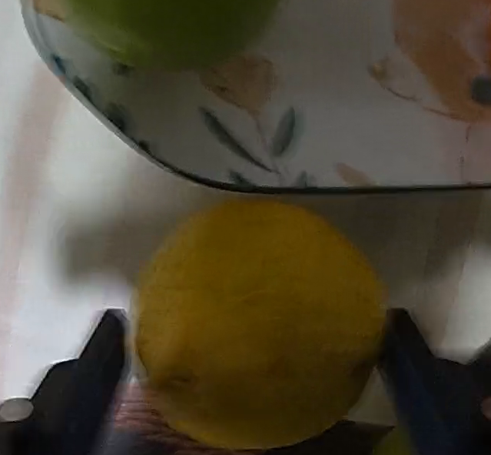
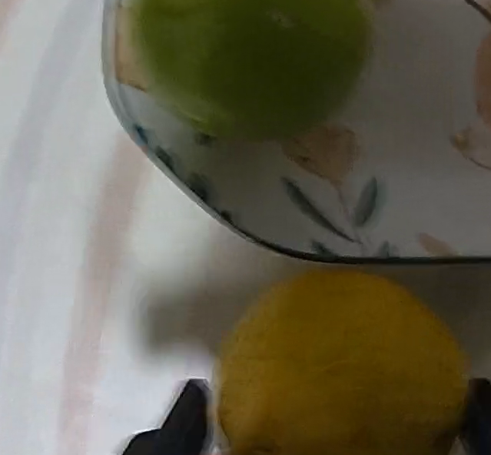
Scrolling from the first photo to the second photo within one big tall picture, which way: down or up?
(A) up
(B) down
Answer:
A
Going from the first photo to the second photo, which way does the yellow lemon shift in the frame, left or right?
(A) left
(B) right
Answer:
B
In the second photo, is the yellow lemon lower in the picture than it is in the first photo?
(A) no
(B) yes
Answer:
B
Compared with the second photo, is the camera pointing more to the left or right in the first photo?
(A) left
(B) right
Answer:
B
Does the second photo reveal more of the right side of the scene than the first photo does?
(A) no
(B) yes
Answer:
A
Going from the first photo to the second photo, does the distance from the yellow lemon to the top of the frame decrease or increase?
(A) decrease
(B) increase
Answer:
B
